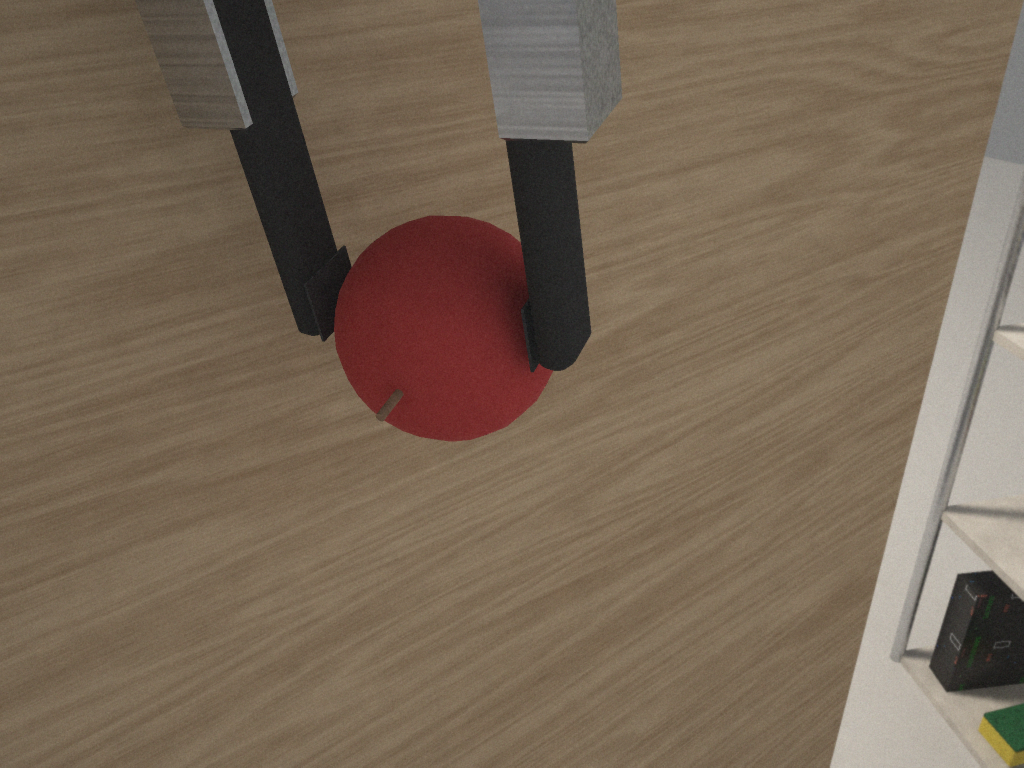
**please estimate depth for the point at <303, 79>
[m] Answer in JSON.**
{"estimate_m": 0.267}

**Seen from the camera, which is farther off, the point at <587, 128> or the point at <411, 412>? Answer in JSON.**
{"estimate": "point at <411, 412>"}

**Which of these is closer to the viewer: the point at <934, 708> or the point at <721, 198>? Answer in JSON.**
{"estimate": "point at <721, 198>"}

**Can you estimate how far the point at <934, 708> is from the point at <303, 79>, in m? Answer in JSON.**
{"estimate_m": 1.510}

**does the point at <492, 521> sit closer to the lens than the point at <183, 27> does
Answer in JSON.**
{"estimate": false}

